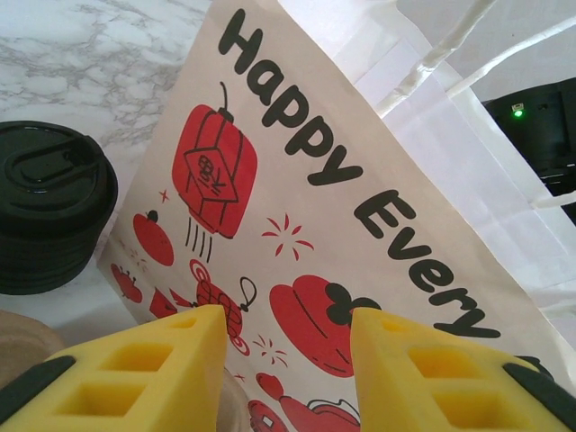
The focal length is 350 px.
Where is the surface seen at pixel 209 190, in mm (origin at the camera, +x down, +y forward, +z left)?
(-12, 172, 38)

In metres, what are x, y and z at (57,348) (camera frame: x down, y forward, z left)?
(0.073, 0.189, 0.125)

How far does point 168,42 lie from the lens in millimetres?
486

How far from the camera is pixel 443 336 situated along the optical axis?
0.07 metres

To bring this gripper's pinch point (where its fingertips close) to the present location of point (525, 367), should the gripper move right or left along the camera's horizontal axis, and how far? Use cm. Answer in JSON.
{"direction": "right", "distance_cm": 4.2}

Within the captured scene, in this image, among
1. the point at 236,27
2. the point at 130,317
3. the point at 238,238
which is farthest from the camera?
the point at 130,317

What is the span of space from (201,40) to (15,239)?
151 mm

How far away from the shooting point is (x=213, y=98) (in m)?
0.15

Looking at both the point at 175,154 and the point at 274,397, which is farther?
the point at 274,397

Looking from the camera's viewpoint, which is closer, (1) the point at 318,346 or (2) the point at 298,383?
(1) the point at 318,346

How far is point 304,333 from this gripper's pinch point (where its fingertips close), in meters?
0.09

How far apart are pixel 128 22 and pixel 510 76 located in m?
0.53

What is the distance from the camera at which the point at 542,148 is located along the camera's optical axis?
9.53 inches

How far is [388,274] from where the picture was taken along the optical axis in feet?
0.47

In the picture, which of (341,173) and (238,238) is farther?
(238,238)

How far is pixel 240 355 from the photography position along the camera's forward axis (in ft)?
0.69

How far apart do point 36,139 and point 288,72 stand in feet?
0.57

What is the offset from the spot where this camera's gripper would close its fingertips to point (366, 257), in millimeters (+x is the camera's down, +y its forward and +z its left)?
(-12, 48, -32)

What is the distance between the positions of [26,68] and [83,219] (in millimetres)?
237

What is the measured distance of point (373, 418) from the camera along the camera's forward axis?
74 mm

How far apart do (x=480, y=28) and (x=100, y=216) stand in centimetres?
54.8

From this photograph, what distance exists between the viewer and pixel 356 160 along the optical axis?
0.13 meters

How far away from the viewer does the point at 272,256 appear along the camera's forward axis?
0.546 feet

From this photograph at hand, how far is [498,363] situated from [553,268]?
0.23 m

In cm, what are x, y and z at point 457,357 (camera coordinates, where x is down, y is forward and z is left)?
(2.8, 6.8, -3.3)

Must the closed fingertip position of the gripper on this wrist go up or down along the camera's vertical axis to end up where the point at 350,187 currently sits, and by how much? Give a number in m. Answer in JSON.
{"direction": "up", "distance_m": 0.040}

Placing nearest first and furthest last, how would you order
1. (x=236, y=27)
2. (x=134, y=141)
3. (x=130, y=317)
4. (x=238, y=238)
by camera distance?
1. (x=236, y=27)
2. (x=238, y=238)
3. (x=130, y=317)
4. (x=134, y=141)
